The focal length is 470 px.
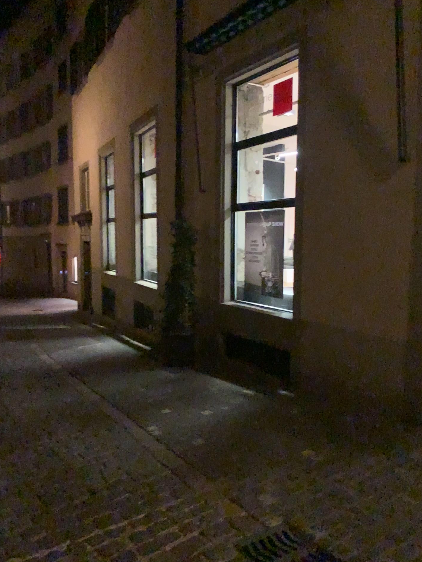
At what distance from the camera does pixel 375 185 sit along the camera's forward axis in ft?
14.3

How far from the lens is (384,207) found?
14.1ft

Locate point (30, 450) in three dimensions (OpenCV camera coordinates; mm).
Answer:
(-1489, 1397, 3920)

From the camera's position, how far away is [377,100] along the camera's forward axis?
4.32 meters

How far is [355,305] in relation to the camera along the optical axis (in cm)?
465

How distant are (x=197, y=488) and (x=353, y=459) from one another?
1.22 meters

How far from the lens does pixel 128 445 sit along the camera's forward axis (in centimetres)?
406

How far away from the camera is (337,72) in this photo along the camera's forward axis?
15.5 ft

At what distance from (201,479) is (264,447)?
2.28 feet

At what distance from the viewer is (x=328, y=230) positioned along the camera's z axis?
4.86 m

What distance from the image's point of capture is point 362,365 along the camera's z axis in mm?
4573

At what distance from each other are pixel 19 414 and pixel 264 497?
270 cm

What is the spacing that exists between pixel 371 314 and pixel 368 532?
2181 mm

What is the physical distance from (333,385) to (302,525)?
224 centimetres

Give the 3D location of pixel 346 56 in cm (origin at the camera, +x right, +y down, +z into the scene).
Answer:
(133, -220, 462)

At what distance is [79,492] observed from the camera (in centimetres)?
325

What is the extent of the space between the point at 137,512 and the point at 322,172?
359 cm

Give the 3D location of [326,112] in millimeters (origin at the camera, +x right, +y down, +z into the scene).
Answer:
(1183, -1730, 4833)
